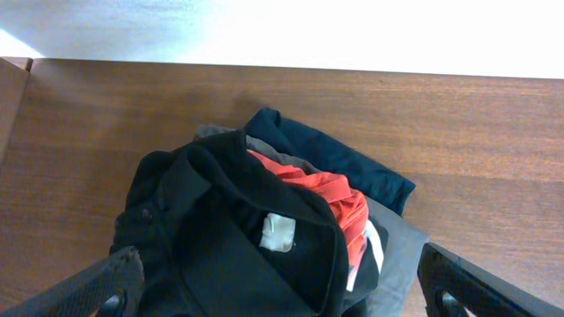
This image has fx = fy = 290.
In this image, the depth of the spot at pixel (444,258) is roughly 81 millimetres.
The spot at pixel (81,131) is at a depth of 440 millimetres.
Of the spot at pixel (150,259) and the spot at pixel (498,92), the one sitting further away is the spot at pixel (498,92).
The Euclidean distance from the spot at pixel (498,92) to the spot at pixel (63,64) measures 675 millimetres.
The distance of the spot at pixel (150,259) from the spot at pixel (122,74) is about 343 millimetres.
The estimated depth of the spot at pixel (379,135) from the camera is 402 millimetres.
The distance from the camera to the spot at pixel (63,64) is 468 millimetres.
